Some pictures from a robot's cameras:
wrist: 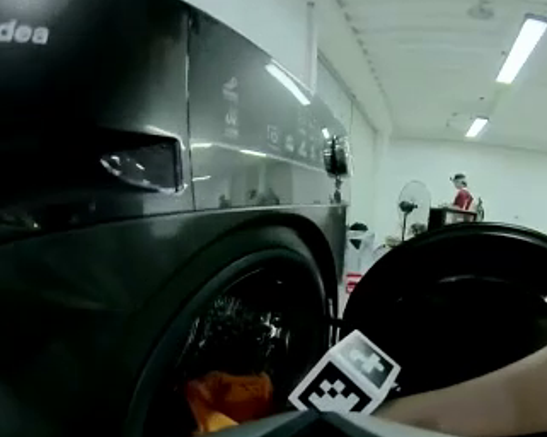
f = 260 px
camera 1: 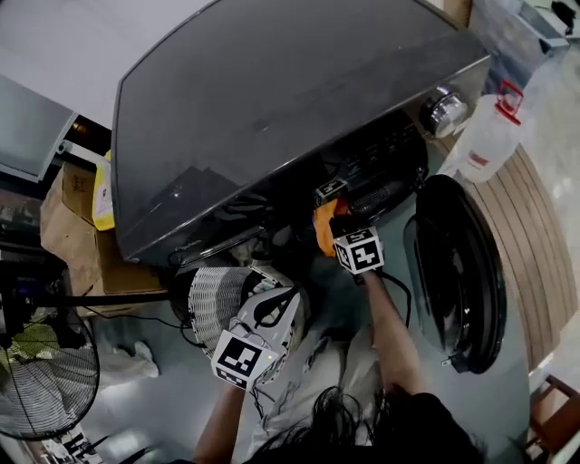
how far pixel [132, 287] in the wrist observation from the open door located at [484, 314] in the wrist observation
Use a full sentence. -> The direct distance between pixel [132, 287] in the wrist observation and the open door located at [484, 314] in the wrist observation works out to 39.0 cm.
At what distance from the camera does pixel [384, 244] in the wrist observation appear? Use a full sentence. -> From where the picture was taken, pixel [384, 244] in the wrist observation is about 501.5 cm away.
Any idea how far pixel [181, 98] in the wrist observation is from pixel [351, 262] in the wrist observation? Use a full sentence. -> The actual distance between pixel [181, 98] in the wrist observation and pixel [351, 262] in the wrist observation is close to 145.0 cm.
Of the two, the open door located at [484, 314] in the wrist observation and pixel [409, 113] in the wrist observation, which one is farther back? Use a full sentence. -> Comparing how far the open door located at [484, 314] in the wrist observation and pixel [409, 113] in the wrist observation are from the camera, the farther is pixel [409, 113] in the wrist observation.
